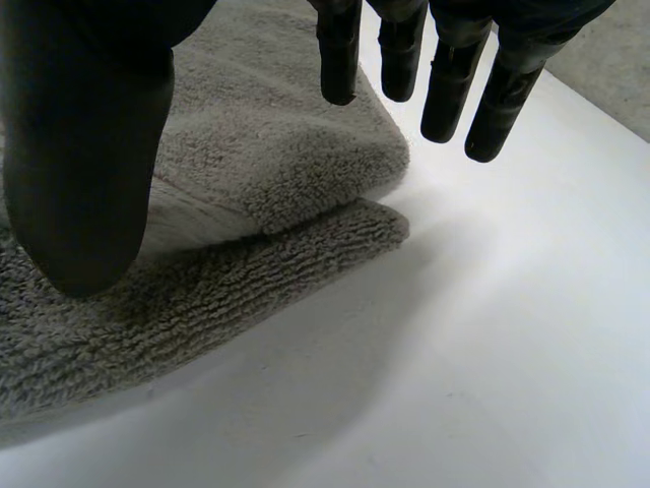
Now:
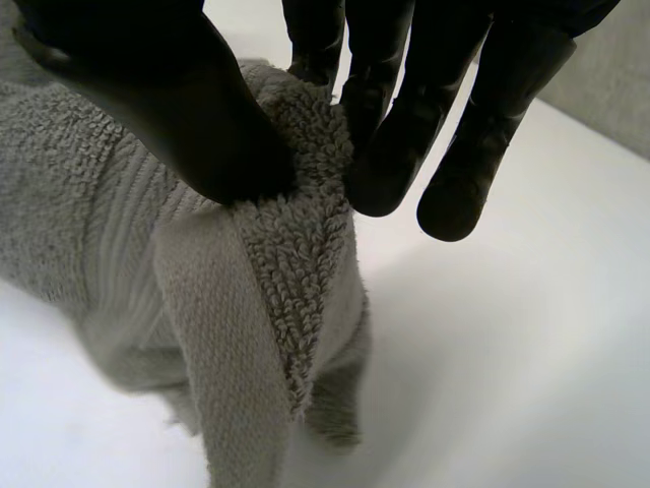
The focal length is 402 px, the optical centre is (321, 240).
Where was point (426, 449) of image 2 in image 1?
[414, 341]
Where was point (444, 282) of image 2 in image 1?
[427, 171]
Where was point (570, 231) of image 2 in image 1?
[550, 153]
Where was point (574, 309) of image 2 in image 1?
[563, 220]
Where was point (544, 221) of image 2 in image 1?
[526, 139]
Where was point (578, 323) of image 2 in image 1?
[569, 234]
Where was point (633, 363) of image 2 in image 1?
[624, 277]
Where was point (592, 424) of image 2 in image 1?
[595, 331]
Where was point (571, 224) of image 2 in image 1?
[550, 147]
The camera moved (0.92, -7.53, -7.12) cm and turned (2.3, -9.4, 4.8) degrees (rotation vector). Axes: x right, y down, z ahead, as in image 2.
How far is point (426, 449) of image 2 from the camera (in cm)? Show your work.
Match in image 1: (414, 341)
Lens distortion: small
Without the rotation = (414, 341) rotated by (-2.3, 9.4, -4.8) degrees = (498, 353)
Disparity in y = 353 − 449 = -96 px
Pixels from centre = 353 − 240 = 113 px
Depth = (focal length × move down − pixels from centre × move ahead) ÷ disparity = (402 × (-7.53) − 113 × (-7.12)) ÷ (-96) = (-3027.06 − (-804.56)) ÷ (-96) = -2222.5 ÷ (-96) = 23.2 cm
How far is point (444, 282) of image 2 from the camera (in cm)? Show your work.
Match in image 1: (427, 171)
Lens distortion: small
Without the rotation = (427, 171) rotated by (-2.3, 9.4, -4.8) degrees = (494, 172)
Disparity in y = 172 − 282 = -110 px
Pixels from centre = 172 − 240 = -68 px
Depth = (focal length × move down − pixels from centre × move ahead) ÷ disparity = (402 × (-7.53) − (-68) × (-7.12)) ÷ (-110) = (-3027.06 − 484.16) ÷ (-110) = -3511.22 ÷ (-110) = 31.9 cm
